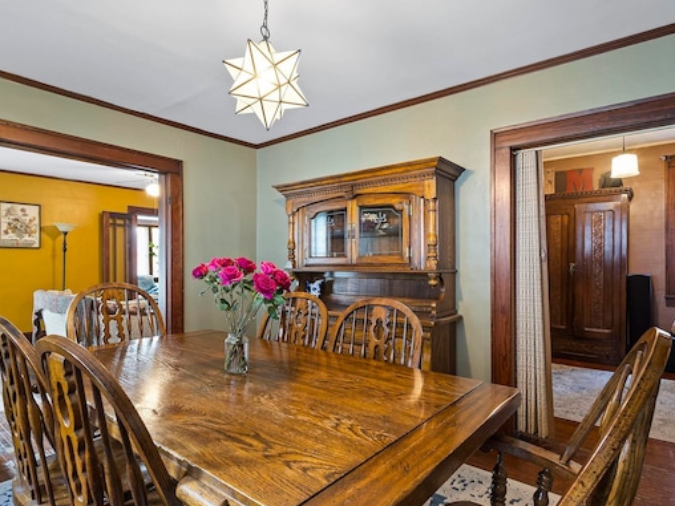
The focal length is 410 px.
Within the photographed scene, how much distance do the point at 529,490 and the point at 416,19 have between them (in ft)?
8.28

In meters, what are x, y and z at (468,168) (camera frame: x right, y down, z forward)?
(0.91, -0.59, 2.94)

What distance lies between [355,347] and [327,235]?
1275mm

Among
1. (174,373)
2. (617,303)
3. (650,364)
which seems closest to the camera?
(650,364)

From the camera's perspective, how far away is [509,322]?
107 inches

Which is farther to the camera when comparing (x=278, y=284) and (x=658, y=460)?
(x=658, y=460)

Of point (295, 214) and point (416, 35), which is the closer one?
point (416, 35)

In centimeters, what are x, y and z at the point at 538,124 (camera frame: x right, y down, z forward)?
(126, -81, 265)

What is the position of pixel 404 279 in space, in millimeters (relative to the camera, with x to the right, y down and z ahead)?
(510, 206, 3185)

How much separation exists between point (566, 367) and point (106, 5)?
5.24m

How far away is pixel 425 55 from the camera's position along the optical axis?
2.52 metres

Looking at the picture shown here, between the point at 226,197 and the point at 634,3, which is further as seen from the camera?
the point at 226,197

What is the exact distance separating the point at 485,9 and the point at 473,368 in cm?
215

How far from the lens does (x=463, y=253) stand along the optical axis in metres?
2.94

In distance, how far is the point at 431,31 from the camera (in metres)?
2.27

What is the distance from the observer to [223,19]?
2138mm

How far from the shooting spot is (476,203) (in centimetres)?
289

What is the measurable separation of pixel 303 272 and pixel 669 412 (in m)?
3.12

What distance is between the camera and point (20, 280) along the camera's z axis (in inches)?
224

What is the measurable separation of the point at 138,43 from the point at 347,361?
211cm

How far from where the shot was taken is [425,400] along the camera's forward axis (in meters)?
1.28

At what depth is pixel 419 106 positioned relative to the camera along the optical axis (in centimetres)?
316

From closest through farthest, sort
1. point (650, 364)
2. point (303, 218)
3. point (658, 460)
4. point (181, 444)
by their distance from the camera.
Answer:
point (650, 364) < point (181, 444) < point (658, 460) < point (303, 218)
